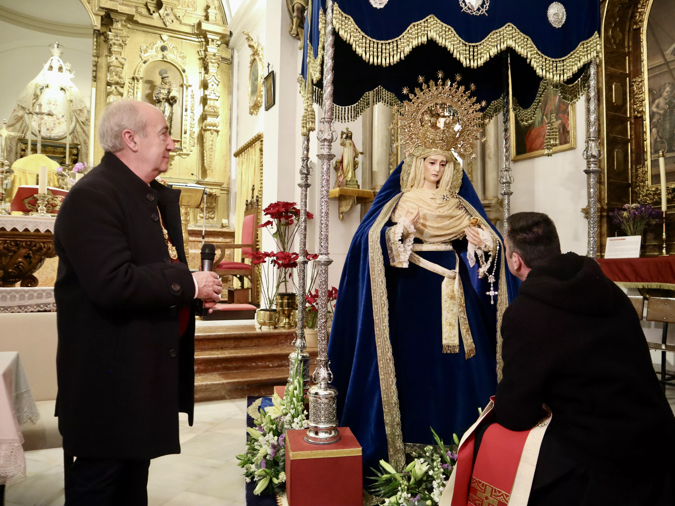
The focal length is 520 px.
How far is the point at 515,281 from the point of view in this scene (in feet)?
10.5

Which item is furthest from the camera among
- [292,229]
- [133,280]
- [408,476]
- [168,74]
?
[168,74]

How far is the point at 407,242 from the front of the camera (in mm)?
2886

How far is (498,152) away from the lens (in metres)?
6.62

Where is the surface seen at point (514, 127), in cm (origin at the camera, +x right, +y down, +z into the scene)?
(235, -166, 681)

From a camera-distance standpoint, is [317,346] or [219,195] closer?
[317,346]

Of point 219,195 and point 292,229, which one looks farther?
point 219,195

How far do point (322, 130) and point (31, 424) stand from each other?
1.96m

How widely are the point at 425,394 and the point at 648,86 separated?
15.9 feet

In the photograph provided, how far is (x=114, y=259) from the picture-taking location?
1.53 meters

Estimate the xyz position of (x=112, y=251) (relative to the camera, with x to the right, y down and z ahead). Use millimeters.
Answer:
(-664, -4, 1537)

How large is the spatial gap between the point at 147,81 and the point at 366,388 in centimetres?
944

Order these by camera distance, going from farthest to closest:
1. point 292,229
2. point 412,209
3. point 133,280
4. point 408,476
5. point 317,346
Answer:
point 292,229 > point 317,346 > point 412,209 > point 408,476 > point 133,280

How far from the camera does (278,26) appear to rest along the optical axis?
6979 millimetres

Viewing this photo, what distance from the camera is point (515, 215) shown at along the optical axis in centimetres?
193

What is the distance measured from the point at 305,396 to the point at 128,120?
2.09 meters

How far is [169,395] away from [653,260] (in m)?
4.37

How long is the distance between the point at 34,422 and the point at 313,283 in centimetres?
402

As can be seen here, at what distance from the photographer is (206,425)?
12.8 ft

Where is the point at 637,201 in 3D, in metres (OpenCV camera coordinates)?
(3.32, -0.56, 5.67)

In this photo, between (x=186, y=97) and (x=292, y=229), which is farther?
(x=186, y=97)

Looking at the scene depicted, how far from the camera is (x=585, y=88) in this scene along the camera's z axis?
3.62m

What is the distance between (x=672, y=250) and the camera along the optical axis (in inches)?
209
